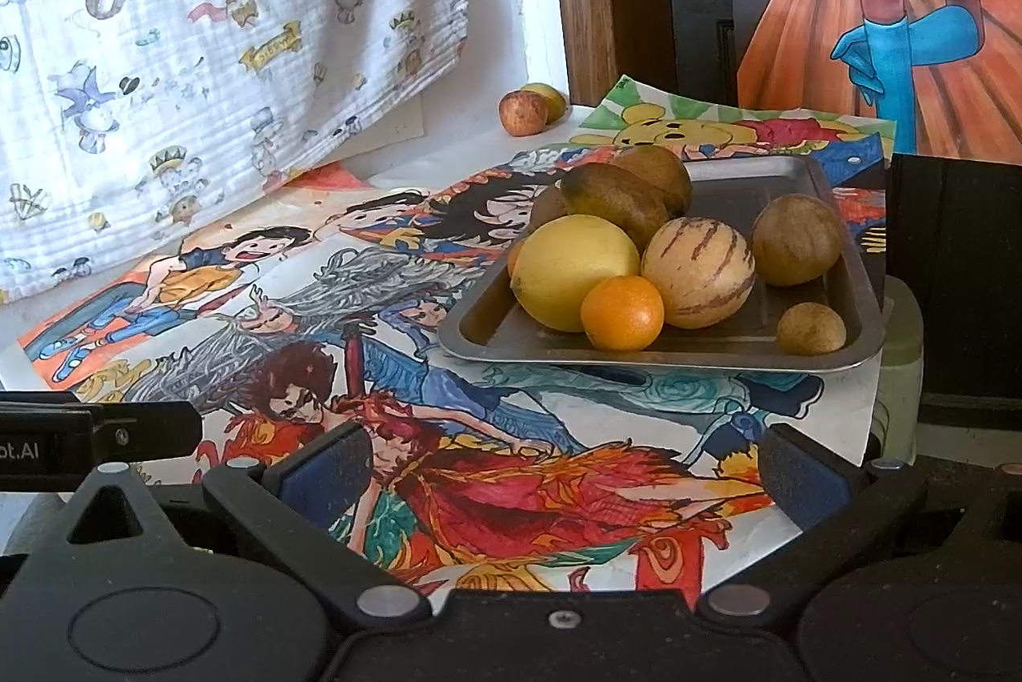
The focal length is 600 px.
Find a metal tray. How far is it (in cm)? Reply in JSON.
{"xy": [485, 326], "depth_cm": 29.5}
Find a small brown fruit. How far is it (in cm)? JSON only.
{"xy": [808, 330], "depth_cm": 22.4}
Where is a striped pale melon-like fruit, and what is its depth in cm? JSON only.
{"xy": [698, 262], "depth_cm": 25.1}
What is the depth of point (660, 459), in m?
0.194
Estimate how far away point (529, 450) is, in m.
0.210
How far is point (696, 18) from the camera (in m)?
0.888
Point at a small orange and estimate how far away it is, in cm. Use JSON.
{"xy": [622, 312], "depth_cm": 24.0}
